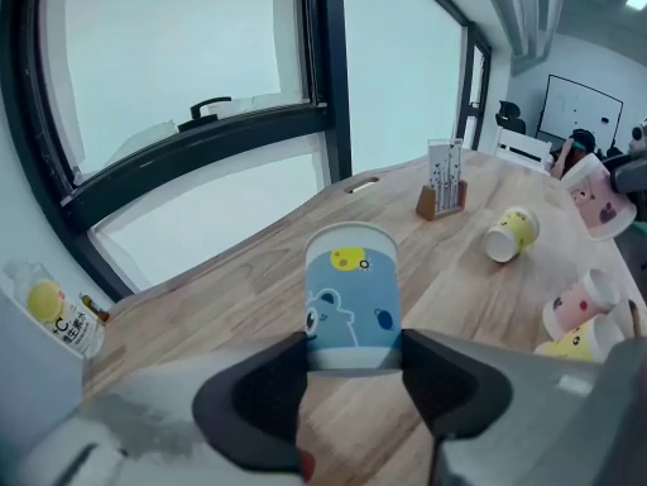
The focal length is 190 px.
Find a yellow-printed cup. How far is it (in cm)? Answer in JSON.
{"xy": [516, 229], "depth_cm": 22.6}
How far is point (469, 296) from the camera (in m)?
0.216
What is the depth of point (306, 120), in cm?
59.8
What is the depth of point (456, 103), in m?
1.470
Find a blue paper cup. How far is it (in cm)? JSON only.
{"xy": [350, 261], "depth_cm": 10.2}
